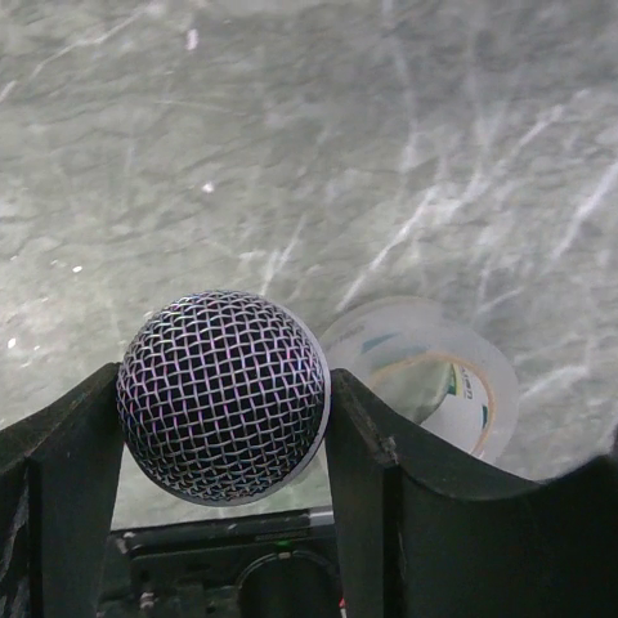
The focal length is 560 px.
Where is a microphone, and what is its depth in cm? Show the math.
Position in the image: (223, 380)
Edge pixels: (223, 290), (223, 505)
Size in the image = 505 - 290 = 215 px
Actual size ~ 5.0 cm
Distance from the camera = focal length * actual size / size in the image = 560 * 5.0 / 215 = 13.0 cm
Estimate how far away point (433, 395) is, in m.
0.32
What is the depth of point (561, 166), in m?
0.29
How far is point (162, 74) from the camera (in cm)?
25.7
